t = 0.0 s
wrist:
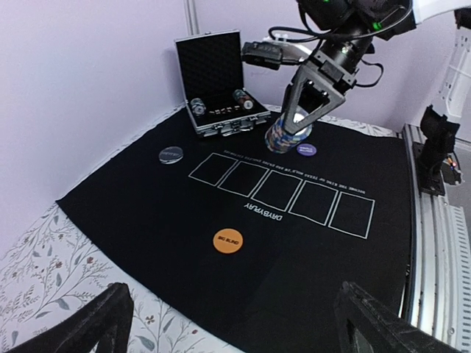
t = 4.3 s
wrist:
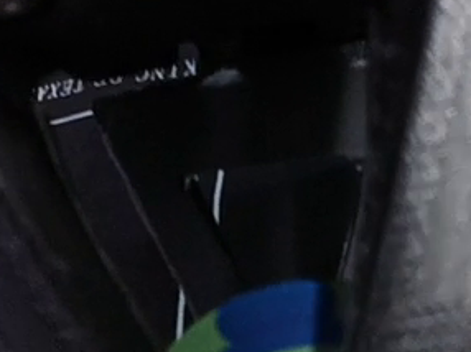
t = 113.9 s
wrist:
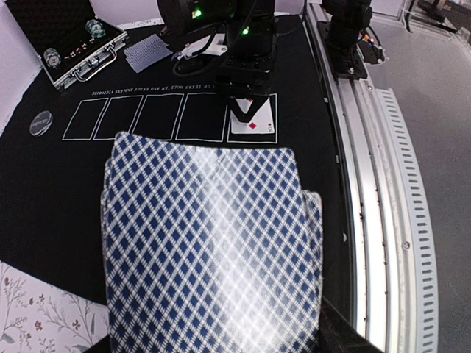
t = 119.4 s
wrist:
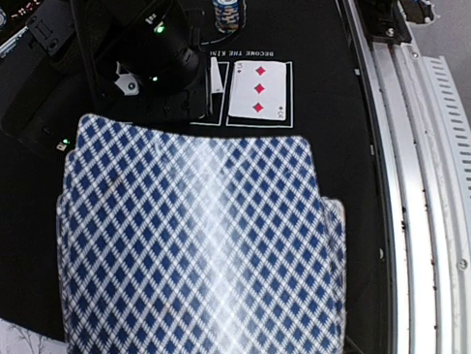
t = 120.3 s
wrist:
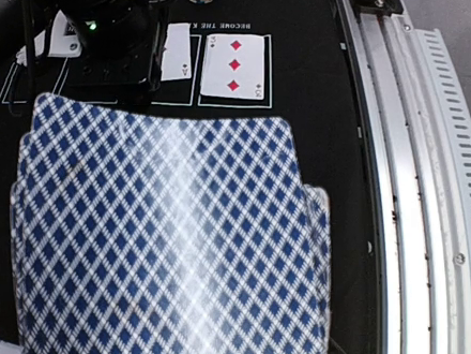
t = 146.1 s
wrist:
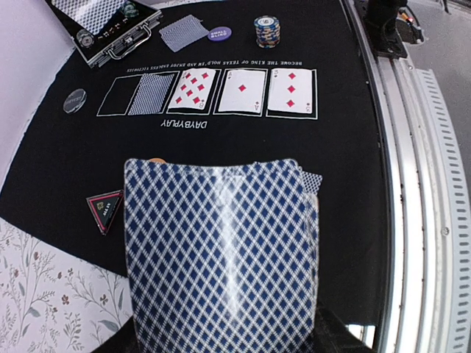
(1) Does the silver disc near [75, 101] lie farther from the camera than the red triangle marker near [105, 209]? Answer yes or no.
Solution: yes
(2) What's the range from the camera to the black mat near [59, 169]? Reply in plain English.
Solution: Its depth is about 0.377 metres.
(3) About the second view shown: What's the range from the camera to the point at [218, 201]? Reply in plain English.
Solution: 0.148 metres or so.
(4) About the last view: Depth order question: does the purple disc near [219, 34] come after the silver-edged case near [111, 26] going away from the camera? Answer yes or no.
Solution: no
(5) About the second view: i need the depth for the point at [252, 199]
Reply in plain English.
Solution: Around 0.147 metres.
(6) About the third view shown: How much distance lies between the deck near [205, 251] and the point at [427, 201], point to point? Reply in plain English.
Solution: 0.367 metres or so.
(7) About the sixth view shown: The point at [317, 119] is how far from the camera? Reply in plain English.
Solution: Around 0.319 metres.
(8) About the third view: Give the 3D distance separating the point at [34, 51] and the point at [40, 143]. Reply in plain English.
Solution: approx 0.336 metres
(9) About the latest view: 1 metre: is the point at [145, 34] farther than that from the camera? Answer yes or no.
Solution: no
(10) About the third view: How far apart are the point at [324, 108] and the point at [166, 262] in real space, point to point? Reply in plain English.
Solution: 0.359 metres or so.
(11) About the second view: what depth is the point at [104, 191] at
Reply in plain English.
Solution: 0.161 metres from the camera.
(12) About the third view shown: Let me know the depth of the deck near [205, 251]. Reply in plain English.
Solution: Looks like 0.066 metres.
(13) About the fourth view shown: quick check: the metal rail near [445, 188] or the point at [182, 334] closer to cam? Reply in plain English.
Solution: It's the point at [182, 334].
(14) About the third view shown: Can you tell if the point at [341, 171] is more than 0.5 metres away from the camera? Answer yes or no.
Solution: no
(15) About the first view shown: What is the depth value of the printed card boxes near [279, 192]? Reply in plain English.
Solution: 0.478 metres or so.
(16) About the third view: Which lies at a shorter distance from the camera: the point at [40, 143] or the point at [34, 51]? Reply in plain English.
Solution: The point at [40, 143] is the nearer one.
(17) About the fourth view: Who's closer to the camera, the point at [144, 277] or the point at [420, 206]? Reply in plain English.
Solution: The point at [144, 277] is closest.
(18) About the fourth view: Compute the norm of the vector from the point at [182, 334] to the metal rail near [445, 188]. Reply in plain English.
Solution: I get 0.337 metres.
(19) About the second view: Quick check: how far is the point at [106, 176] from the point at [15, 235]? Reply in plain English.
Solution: About 0.128 metres, straight-line.
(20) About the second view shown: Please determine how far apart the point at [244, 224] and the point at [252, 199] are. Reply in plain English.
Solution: Somewhere around 0.007 metres.
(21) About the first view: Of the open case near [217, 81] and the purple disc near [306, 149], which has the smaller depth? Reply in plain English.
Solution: The purple disc is nearer.
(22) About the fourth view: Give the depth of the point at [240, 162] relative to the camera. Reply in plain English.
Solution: Depth: 0.079 metres.
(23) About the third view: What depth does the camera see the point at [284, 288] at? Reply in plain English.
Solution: Around 0.068 metres.
